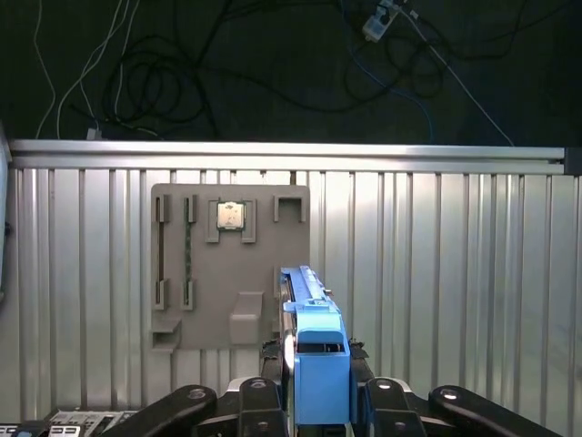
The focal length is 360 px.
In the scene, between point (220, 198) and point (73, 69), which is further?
point (73, 69)

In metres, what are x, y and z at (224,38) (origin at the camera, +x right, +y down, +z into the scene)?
(-0.236, -0.652, 1.265)

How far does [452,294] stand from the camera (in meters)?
0.492

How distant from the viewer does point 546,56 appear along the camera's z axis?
4.302 ft

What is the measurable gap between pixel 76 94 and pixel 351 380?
1.469 m

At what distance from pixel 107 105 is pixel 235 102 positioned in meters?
0.455

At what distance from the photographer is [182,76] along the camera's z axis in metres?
1.268

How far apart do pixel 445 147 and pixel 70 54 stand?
135.3 cm

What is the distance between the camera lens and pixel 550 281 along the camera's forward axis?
0.499m

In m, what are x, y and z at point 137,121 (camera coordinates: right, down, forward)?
(-0.544, -0.360, 1.271)

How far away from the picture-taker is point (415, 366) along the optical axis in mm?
492

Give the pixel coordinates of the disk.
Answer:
[314,350]

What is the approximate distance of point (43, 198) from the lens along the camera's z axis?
46.5 centimetres

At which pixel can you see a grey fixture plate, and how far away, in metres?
(228, 274), 0.471 metres

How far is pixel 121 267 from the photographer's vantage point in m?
0.473

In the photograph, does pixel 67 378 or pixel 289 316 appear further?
pixel 67 378

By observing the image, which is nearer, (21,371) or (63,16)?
(21,371)

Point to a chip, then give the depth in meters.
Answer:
(229,216), 0.456 meters

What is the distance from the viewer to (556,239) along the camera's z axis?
0.498 meters

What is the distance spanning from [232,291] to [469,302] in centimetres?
32.5
